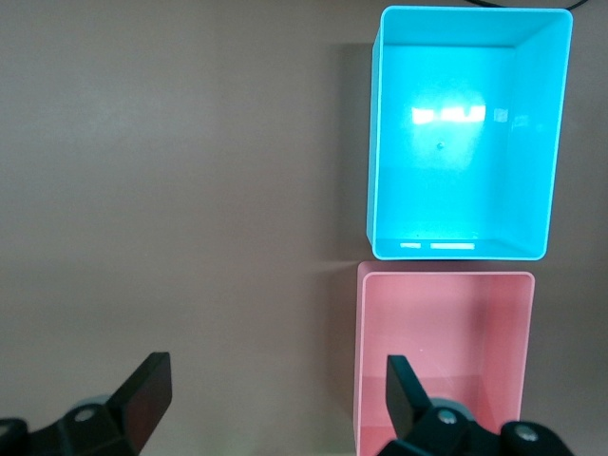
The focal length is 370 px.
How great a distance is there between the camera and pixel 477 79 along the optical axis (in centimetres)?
55.9

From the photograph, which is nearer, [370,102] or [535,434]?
[535,434]

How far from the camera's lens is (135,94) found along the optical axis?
55.3cm

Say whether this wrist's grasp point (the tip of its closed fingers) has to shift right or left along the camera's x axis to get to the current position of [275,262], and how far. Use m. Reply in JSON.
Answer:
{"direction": "left", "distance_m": 0.038}

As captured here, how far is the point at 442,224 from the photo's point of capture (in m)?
0.59

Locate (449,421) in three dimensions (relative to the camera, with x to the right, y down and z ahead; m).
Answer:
(0.040, 0.054, 0.102)

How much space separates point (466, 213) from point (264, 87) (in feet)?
1.23

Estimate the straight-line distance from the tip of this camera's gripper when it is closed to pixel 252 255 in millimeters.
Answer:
436

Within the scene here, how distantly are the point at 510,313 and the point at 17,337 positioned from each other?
798mm

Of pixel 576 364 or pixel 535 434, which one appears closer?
pixel 535 434

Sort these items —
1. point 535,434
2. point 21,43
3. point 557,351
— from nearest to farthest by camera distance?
point 535,434 → point 21,43 → point 557,351

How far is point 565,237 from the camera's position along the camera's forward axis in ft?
1.95

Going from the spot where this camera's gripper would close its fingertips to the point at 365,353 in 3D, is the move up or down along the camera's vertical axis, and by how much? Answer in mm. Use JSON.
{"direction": "down", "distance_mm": 150}

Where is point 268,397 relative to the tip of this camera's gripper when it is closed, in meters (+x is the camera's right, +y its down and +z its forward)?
(-0.054, 0.229, 0.465)

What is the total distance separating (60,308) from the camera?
0.60 metres

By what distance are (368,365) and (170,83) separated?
553 mm

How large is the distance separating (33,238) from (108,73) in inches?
11.32

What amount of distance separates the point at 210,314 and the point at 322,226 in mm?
235

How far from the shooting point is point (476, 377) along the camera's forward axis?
629 mm

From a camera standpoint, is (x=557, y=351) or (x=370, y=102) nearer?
(x=370, y=102)

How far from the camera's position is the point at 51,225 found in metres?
0.58

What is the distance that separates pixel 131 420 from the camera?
0.12m

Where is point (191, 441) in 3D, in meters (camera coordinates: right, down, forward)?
(-0.201, 0.371, 0.639)

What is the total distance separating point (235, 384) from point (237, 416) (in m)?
0.06

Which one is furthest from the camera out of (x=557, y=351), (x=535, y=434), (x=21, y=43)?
(x=557, y=351)

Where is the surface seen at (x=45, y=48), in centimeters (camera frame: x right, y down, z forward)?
(-38.8, -26.9, 54.1)

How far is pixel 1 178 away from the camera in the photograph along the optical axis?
1.861 ft
